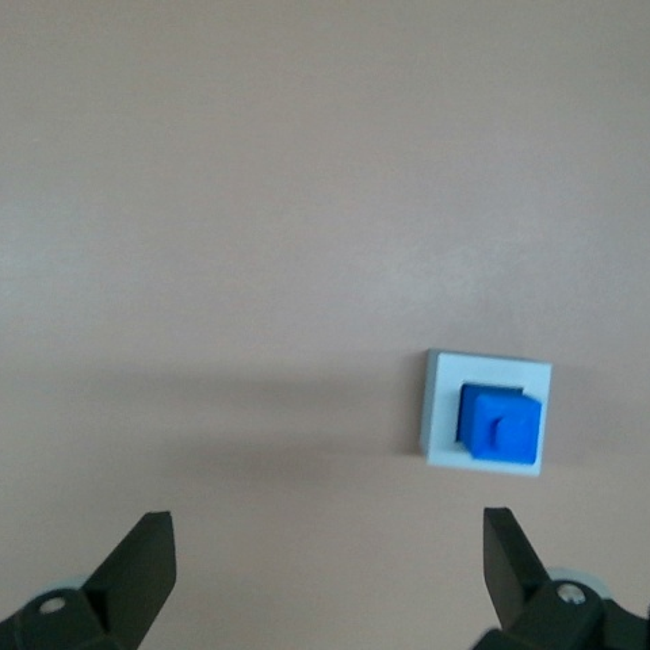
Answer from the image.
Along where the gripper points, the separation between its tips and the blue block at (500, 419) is 20.0 cm.
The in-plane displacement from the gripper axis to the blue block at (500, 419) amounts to 10.0 cm right and 3.6 cm down.
